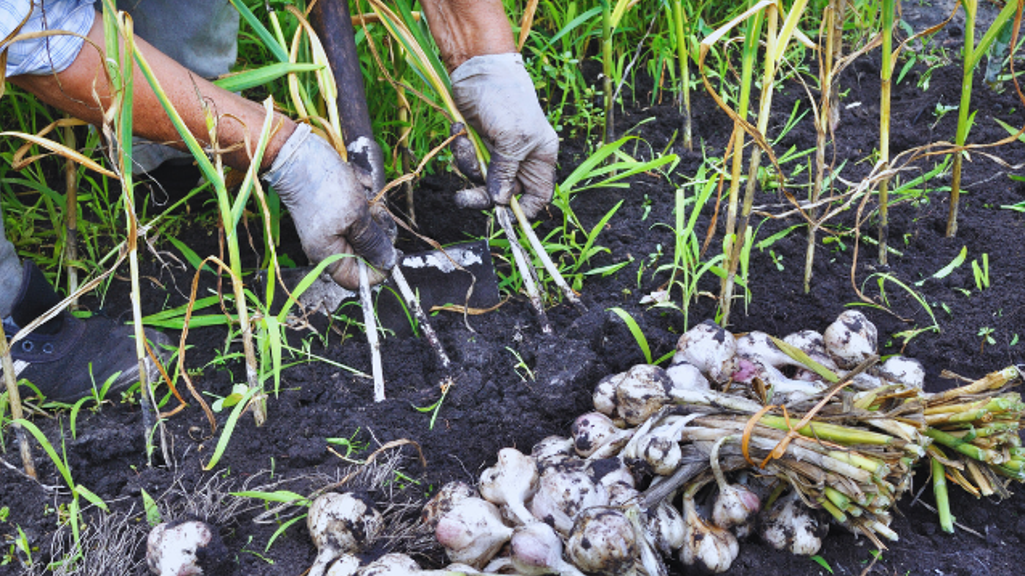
The distance between the camera and the soiled glove @ (x=505, y=133) comes out to 1086 millimetres.
The segment joining the soiled glove @ (x=505, y=133) and the shoe @ (x=57, y=345) has a length of 482 millimetres.
In reality, the soiled glove @ (x=505, y=133) is 98 millimetres wide.
Measured from the camera, the shoe is 1049 millimetres away.
